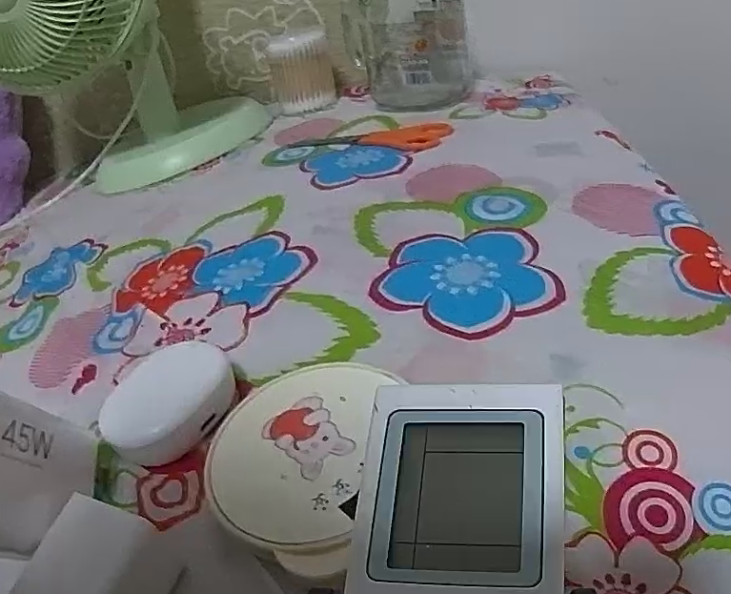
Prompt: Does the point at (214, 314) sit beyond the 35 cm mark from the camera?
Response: nope

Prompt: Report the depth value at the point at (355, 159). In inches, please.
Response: 15.6

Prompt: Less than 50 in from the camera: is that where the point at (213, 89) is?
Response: yep

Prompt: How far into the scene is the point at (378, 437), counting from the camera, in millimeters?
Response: 128

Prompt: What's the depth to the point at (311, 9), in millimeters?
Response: 556

